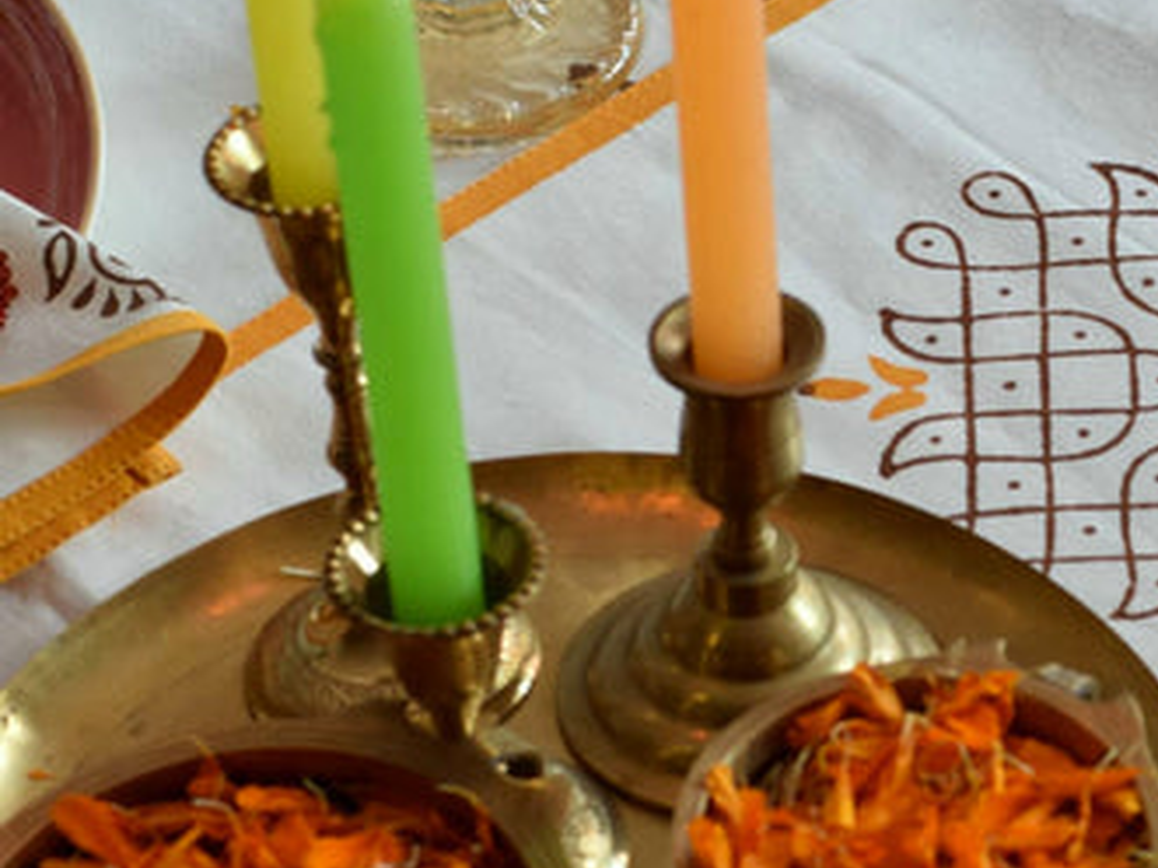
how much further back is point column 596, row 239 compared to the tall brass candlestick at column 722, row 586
It's 6.1 in deeper.
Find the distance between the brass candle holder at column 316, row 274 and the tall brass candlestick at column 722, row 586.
3.8 in or so.
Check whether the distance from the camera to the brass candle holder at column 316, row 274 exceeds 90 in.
No
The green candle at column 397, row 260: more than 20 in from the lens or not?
Yes
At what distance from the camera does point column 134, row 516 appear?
The camera is 42.9 in from point column 134, row 516.
